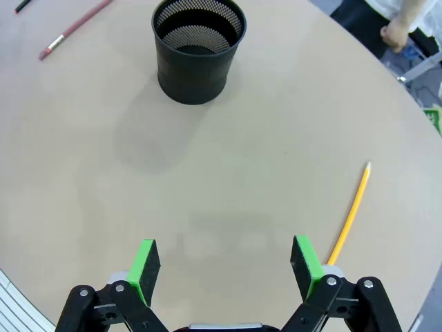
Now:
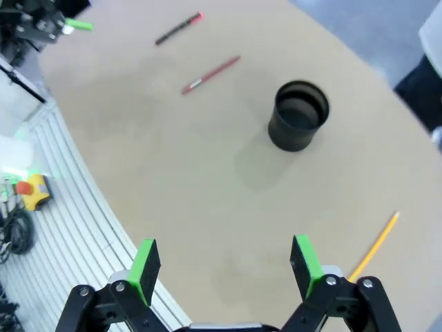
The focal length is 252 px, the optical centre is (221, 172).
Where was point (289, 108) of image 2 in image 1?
[186, 43]
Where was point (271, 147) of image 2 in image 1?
[169, 102]
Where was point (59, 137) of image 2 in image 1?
out of view
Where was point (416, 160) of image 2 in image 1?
[375, 92]
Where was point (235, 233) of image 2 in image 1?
[140, 245]
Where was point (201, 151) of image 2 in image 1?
[68, 133]
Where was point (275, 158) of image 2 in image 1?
[177, 118]
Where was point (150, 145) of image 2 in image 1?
[7, 142]
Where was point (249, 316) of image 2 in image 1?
out of view
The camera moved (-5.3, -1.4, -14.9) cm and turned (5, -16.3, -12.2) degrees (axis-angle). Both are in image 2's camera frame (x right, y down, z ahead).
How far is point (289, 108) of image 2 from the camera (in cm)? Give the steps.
In image 1: (186, 43)
Lens distortion: too large to triangulate
Depth ~ 42.8 cm
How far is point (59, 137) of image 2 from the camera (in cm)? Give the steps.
In image 1: out of view, so can't triangulate
Depth ~ 63.8 cm
